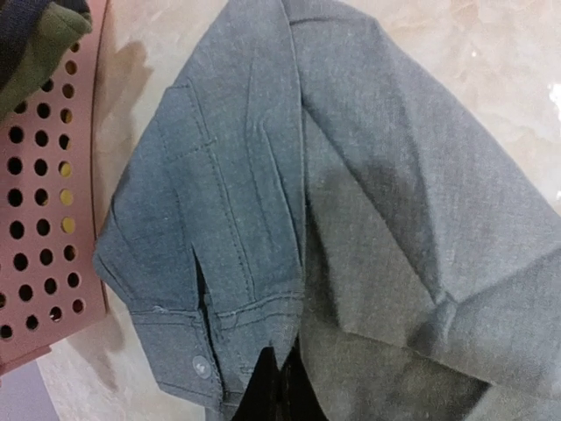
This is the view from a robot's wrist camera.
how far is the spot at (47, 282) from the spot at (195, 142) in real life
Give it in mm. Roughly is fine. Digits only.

103

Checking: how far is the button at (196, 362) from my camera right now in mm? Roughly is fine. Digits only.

124

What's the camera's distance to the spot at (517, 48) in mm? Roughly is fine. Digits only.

83

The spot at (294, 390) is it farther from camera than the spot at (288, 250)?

Nope.

